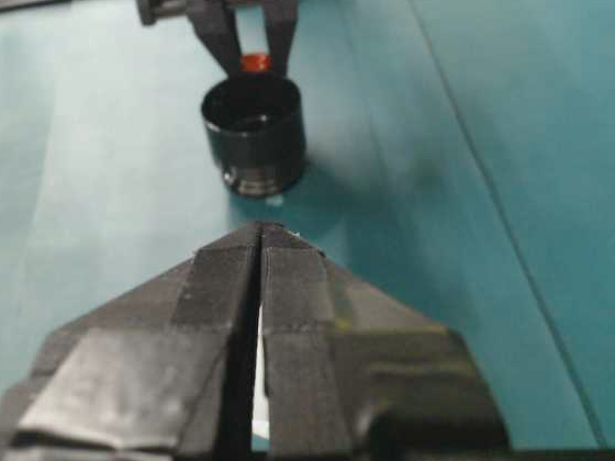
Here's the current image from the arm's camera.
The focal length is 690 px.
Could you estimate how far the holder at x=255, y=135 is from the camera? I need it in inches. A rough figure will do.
18 inches.
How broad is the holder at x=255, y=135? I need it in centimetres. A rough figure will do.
7 centimetres.
